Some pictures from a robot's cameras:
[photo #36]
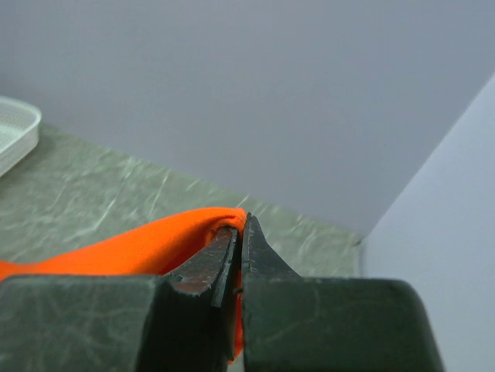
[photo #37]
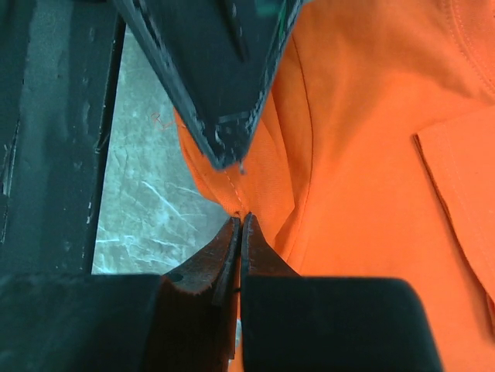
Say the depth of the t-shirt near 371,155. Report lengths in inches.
It's 8.1 in away.
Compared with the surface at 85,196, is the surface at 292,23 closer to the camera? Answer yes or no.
yes
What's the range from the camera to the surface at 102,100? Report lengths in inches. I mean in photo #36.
Roughly 31.5 in.
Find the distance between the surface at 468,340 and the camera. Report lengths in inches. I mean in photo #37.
Approximately 8.0 in.
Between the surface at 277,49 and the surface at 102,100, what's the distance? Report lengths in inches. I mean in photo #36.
Around 19.3 in, point to point.
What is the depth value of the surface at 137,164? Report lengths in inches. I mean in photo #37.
Around 8.8 in.
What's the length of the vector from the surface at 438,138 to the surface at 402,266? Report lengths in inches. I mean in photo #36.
roughly 11.1 in
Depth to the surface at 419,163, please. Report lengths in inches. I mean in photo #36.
27.2 in.
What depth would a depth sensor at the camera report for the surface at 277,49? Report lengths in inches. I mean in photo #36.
Looks like 24.0 in.
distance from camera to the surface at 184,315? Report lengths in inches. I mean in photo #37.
Approximately 1.7 in.
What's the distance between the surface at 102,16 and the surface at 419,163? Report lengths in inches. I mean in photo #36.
Looks like 30.6 in.
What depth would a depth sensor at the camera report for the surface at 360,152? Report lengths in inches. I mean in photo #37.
8.2 in, roughly.
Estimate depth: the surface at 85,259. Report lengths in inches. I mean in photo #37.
Maybe 8.9 in.
